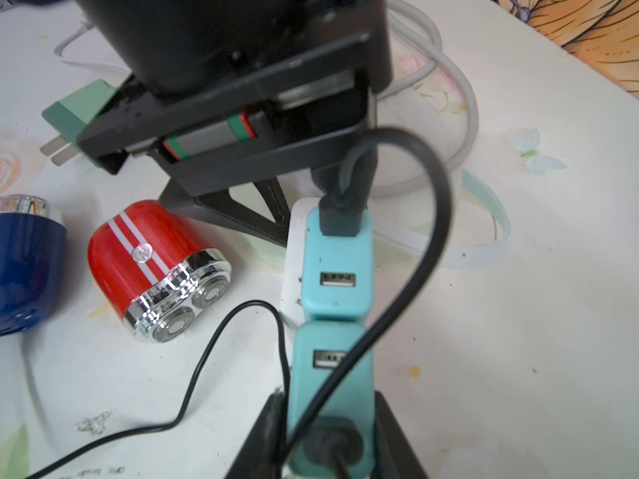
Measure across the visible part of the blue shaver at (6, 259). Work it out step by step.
Actual size ≈ 6.9 cm
Opposite edges: (6, 195), (6, 333)
Apparent size = 333 - 195 = 138 px
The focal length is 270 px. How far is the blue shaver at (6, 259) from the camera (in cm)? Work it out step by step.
Depth = focal length × actual size / apparent size = 270 × 6.9 / 138 = 13.5 cm
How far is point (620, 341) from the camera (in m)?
0.16
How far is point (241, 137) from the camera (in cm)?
7.8
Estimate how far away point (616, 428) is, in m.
0.14
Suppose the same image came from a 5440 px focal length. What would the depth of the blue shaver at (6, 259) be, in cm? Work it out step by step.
Depth = focal length × actual size / apparent size = 5440 × 6.9 / 138 = 272.0 cm
